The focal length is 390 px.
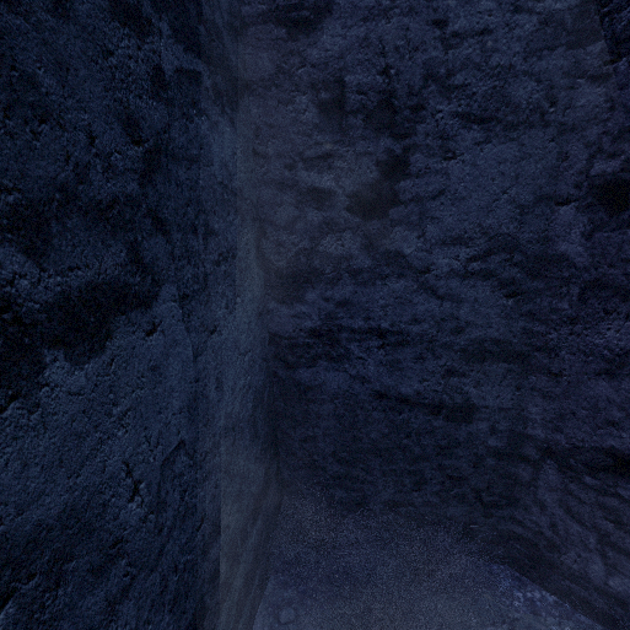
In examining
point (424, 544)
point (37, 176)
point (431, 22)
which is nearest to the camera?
point (37, 176)

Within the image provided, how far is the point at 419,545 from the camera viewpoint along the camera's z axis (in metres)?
2.83

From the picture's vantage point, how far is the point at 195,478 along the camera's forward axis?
1882 mm

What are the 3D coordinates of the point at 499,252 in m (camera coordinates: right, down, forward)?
(1.18, -0.40, 2.65)

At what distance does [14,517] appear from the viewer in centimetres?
93

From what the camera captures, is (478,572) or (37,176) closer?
(37,176)

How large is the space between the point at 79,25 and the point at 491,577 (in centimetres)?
390

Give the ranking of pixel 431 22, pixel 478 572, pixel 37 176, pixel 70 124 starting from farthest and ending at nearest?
pixel 478 572, pixel 431 22, pixel 70 124, pixel 37 176

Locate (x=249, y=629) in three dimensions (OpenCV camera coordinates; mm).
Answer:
(-459, 2196, 2611)

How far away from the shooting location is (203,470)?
196cm

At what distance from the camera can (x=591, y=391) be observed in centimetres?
254

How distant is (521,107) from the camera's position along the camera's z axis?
95.7 inches

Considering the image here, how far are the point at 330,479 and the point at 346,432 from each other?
49 centimetres

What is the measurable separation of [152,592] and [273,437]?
172 centimetres

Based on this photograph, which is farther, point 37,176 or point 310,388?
point 310,388

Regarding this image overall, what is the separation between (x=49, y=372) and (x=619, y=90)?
293 centimetres

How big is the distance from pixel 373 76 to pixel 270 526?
3323 millimetres

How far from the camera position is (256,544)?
9.03ft

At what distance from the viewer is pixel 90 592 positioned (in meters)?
1.18

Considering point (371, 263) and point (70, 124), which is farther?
point (371, 263)

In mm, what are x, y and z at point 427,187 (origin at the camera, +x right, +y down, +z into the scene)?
(717, -816, 2629)

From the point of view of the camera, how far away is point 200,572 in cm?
192

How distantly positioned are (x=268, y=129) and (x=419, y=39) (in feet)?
3.39
